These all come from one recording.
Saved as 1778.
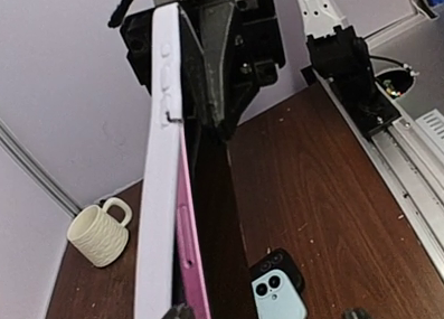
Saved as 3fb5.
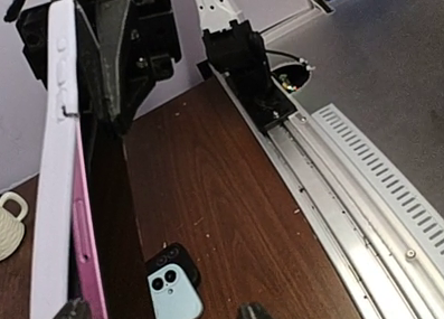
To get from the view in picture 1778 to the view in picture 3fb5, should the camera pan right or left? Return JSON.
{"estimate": "right"}
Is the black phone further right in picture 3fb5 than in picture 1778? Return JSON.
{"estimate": "no"}
